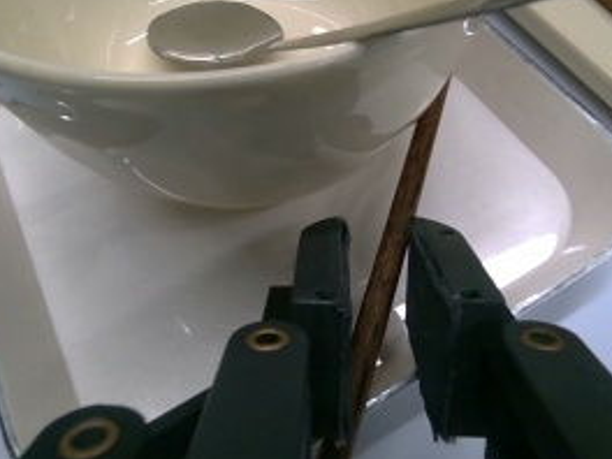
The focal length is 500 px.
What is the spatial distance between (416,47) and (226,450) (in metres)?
0.061

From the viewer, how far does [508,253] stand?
0.417 ft

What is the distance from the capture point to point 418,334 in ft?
0.290

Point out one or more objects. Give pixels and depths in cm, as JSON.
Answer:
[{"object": "brown chopstick", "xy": [402, 214], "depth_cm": 9.7}, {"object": "square plate", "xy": [538, 200], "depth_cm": 13.5}, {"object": "spoon", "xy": [216, 33], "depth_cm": 14.3}, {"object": "bowl", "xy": [184, 117], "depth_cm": 7.3}]

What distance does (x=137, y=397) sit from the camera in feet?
0.369

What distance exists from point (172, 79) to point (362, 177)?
8.1 cm

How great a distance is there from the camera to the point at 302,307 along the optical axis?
0.248 ft

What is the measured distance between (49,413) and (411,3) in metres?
0.133

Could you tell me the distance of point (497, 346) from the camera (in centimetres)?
7.0

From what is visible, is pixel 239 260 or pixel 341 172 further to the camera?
pixel 239 260

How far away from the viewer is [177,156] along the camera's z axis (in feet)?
0.279

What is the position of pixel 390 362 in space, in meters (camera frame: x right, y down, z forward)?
(0.019, 0.030, 0.113)

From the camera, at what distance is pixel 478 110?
15.2 centimetres

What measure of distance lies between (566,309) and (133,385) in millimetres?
105

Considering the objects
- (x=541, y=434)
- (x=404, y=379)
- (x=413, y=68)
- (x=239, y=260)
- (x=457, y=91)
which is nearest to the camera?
(x=541, y=434)

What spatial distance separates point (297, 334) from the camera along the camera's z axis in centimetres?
7.1

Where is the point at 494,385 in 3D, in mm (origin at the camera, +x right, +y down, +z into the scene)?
(27, 22, 70)

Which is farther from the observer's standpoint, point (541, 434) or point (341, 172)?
point (341, 172)
